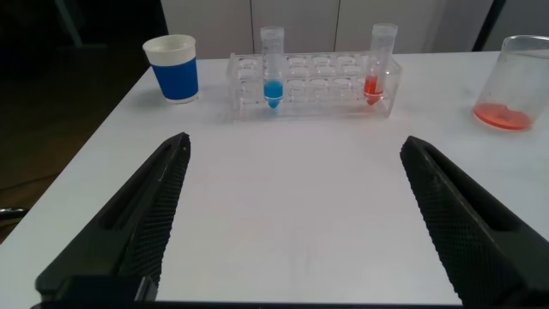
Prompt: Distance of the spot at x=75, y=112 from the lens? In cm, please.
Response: 198.0 cm

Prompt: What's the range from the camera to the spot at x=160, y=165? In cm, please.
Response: 9.5 cm

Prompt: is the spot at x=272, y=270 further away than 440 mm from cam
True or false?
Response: False

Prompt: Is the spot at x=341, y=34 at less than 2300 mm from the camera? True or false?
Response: True

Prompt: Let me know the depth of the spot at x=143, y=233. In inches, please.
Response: 3.0 in

